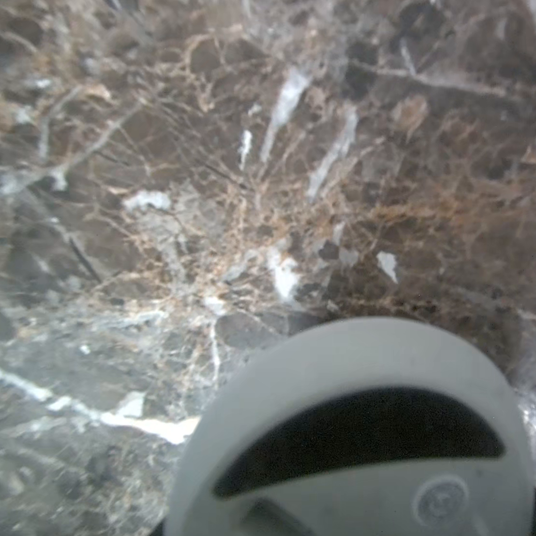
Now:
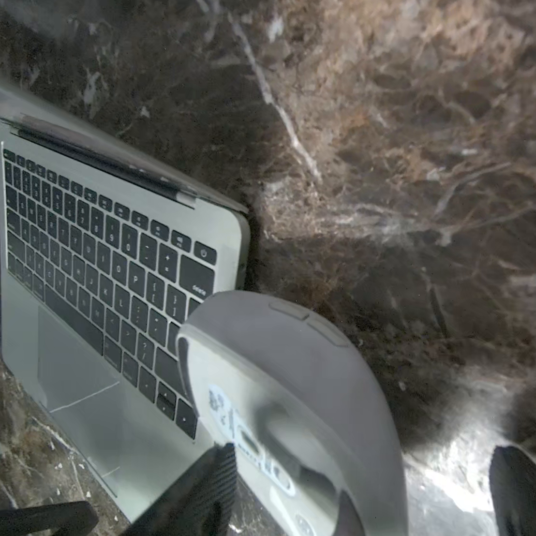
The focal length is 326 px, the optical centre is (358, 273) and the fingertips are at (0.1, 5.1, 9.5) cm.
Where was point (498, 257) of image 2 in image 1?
[108, 185]
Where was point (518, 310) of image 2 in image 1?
[142, 232]
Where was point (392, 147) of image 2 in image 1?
out of view
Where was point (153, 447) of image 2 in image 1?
out of view
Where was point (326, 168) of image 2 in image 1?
out of view
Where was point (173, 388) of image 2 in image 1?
out of view
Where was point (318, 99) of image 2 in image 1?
out of view
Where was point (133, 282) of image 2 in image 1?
out of view
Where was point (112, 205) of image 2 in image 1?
out of view
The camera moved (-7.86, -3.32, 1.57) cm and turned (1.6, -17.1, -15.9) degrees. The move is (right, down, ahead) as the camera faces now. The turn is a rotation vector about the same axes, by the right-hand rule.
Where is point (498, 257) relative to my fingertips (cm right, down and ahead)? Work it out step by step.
Same point in image 1: (108, 185)
Lens distortion: small
With the camera's turn undone = (108, 185) rotated by (-1.6, 17.1, 15.9) degrees = (263, 164)
Shift in x = 263 - 498 = -235 px
Pixels from centre = 263 - 358 = -95 px
Depth = (focal length × move right - pixels from centre × move ahead) / shift = (326 × (-7.86) - (-95) × 1.57) / (-235) = (-2562.36 - (-149.15)) / (-235) = -2413.21 / (-235) = 10.3 cm
Right of the camera = (x - centre x) × depth / focal length = (498 - 358) × 10.3 / 326 = 4.4 cm
Down from the camera = (y - centre y) × depth / focal length = (257 - 273) × 10.3 / 326 = -0.5 cm
From the fingertips = (right, down, depth) - fingertips = (4.4, -0.5, 10.3) - (0.1, 5.1, 9.5) = (4.3, -5.6, 0.8) cm
Between the fingers? no
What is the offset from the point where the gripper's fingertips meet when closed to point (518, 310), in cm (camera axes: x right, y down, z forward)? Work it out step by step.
Same point in image 1: (142, 232)
Lens distortion: small
With the camera's turn undone = (142, 232) rotated by (-1.6, 17.1, 15.9) degrees = (276, 208)
Shift in x = 276 - 518 = -242 px
Pixels from centre = 276 - 358 = -82 px
Depth = (focal length × move right - pixels from centre × move ahead) / shift = (326 × (-7.86) - (-82) × 1.57) / (-242) = (-2562.36 - (-128.74)) / (-242) = -2433.62 / (-242) = 10.1 cm
Right of the camera = (x - centre x) × depth / focal length = (518 - 358) × 10.1 / 326 = 5.0 cm
Down from the camera = (y - centre y) × depth / focal length = (310 - 273) × 10.1 / 326 = 1.1 cm
From the fingertips = (right, down, depth) - fingertips = (5.0, 1.1, 10.1) - (0.1, 5.1, 9.5) = (4.9, -4.0, 0.6) cm
Between the fingers? no
